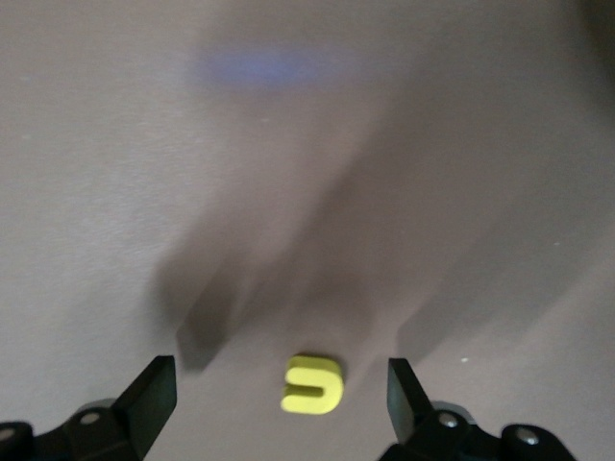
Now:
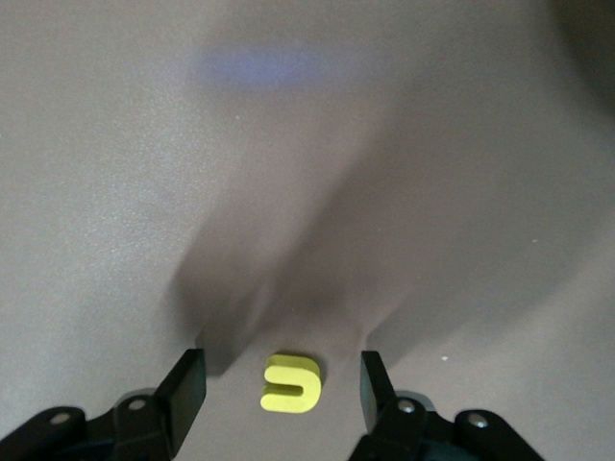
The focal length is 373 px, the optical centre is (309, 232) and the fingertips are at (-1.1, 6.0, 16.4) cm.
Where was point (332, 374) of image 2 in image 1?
[353, 375]
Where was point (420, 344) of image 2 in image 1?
[441, 346]
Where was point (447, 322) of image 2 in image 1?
[468, 324]
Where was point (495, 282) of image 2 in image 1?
[517, 285]
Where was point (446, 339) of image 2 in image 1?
[468, 341]
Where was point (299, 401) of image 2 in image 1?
[320, 403]
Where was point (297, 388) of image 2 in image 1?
[319, 390]
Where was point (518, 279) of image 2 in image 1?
[539, 281]
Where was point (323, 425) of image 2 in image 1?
[344, 426]
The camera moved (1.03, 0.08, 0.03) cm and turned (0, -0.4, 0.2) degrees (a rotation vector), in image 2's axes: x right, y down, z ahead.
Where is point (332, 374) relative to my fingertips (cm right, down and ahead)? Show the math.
Same point in image 1: (353, 375)
Lens distortion: small
Corrected for the turn = (353, 375) rotated by (0, 0.4, -0.2) degrees = (356, 375)
Shift in x = 356 - 332 = 24 px
Pixels from centre = 356 - 309 = 47 px
Depth = (focal length * move right - pixels from centre * move ahead) / shift = (373 * 1.03 - 47 * 0.03) / 24 = (384.19 - 1.41) / 24 = 382.78 / 24 = 15.9 cm
Right of the camera = (x - centre x) * depth / focal length = (332 - 309) * 15.9 / 373 = 1.0 cm
Down from the camera = (y - centre y) * depth / focal length = (374 - 232) * 15.9 / 373 = 6.1 cm
Offset = (right, down, depth) - fingertips = (1.0, 6.1, 15.9) - (-1.1, 6.0, 16.4) = (2.1, 0.1, -0.5) cm
Between the fingers? maybe
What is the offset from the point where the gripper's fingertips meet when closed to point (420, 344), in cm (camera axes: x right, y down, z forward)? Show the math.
Same point in image 1: (441, 346)
Lens distortion: small
Corrected for the turn = (441, 346) rotated by (0, 0.4, -0.2) degrees = (444, 346)
Shift in x = 444 - 420 = 24 px
Pixels from centre = 444 - 309 = 135 px
Depth = (focal length * move right - pixels from centre * move ahead) / shift = (373 * 1.03 - 135 * 0.03) / 24 = (384.19 - 4.05) / 24 = 380.14 / 24 = 15.8 cm
Right of the camera = (x - centre x) * depth / focal length = (420 - 309) * 15.8 / 373 = 4.7 cm
Down from the camera = (y - centre y) * depth / focal length = (344 - 232) * 15.8 / 373 = 4.7 cm
Offset = (right, down, depth) - fingertips = (4.7, 4.7, 15.8) - (-1.1, 6.0, 16.4) = (5.8, -1.3, -0.6) cm
Between the fingers? no
